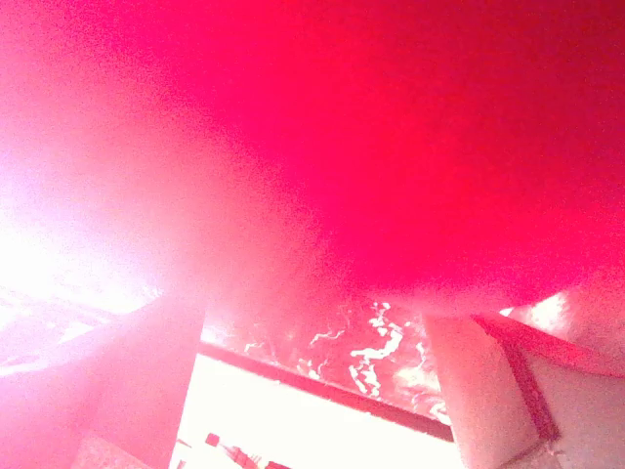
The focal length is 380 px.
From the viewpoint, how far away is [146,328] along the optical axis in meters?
0.099

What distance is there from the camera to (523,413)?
0.077 metres

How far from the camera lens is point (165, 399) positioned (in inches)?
4.32

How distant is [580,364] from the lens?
0.068 meters

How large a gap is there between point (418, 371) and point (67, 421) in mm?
205

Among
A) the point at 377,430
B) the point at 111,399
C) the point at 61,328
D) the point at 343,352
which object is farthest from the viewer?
the point at 61,328

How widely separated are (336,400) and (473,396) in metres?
0.253

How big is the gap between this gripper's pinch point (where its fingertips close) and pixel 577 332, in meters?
0.110

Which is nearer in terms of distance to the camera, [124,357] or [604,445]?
[604,445]

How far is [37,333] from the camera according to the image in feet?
1.583

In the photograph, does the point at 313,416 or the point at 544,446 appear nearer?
the point at 544,446

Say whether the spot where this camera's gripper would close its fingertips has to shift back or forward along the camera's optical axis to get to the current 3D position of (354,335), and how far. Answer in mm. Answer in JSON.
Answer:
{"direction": "forward", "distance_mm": 80}

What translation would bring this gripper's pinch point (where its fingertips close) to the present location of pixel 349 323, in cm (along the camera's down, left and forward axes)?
(3.0, -2.1, 7.1)

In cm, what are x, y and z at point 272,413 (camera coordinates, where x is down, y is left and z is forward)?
(20.8, 5.2, 45.3)

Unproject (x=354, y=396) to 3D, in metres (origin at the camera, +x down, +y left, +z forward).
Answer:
(0.132, -0.032, 0.320)

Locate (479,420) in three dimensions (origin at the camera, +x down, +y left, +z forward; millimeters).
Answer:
(47, -42, 98)

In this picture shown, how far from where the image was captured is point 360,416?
1.108 ft

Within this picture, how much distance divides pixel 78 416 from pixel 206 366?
0.351 metres

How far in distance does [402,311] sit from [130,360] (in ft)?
0.436

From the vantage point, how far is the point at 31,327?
1.590 feet

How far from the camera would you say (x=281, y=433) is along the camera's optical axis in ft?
1.740

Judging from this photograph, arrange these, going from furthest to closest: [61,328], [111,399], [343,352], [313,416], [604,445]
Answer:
[61,328] → [313,416] → [343,352] → [111,399] → [604,445]

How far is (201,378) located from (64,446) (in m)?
0.412

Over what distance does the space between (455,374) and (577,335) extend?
3.02 inches

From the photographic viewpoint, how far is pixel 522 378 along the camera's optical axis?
0.253 feet

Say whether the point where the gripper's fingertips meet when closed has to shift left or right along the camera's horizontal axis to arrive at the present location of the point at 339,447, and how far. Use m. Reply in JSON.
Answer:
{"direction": "right", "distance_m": 0.030}

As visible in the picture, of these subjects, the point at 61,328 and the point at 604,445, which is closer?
the point at 604,445
